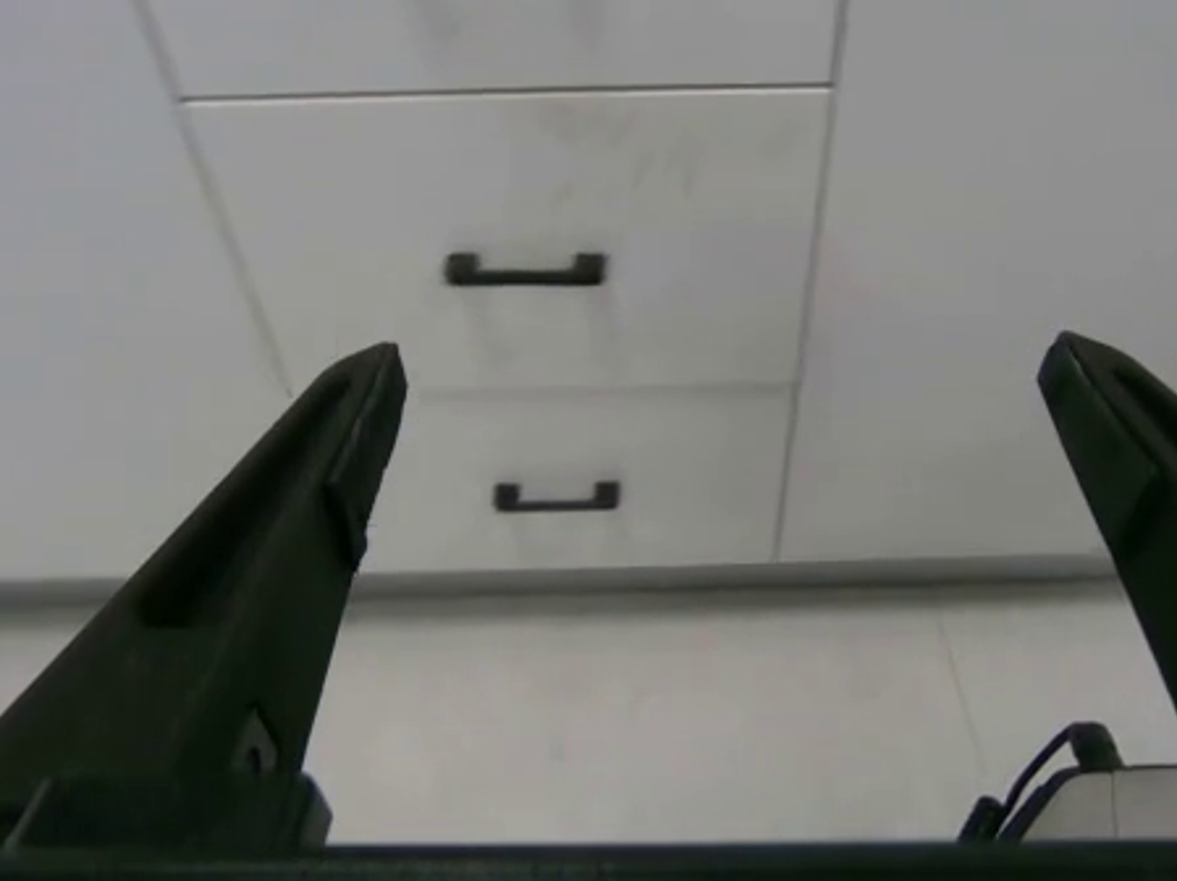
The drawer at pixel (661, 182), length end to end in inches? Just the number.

15

